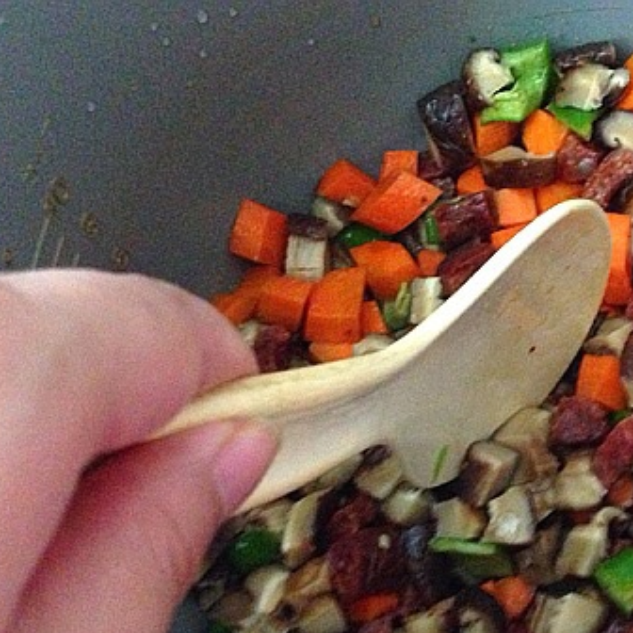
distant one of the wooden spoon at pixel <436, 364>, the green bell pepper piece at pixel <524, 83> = The green bell pepper piece
